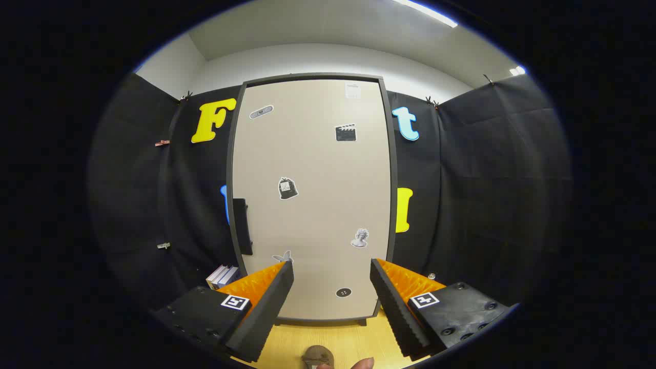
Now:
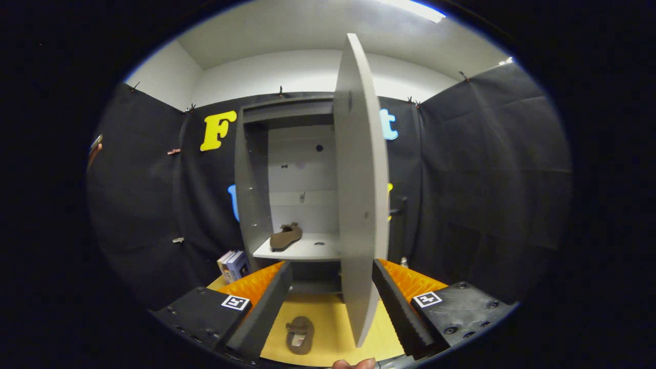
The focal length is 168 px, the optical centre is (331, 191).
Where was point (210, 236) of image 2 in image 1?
[199, 243]
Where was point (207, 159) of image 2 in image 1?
[199, 152]
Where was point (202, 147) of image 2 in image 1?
[193, 139]
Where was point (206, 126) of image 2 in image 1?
[201, 114]
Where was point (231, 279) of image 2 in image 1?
hidden
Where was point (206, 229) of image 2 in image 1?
[195, 231]
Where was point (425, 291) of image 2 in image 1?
on the gripper
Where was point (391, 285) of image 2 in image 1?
on the gripper
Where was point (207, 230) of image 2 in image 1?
[196, 232]
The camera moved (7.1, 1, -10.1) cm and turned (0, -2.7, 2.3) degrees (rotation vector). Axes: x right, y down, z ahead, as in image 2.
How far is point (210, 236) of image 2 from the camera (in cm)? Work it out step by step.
In image 1: (199, 243)
Lens distortion: too large to triangulate
Depth by eye ~ 79.5 cm
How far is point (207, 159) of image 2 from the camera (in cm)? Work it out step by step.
In image 1: (199, 152)
Lens distortion: too large to triangulate
Depth by eye ~ 81.2 cm
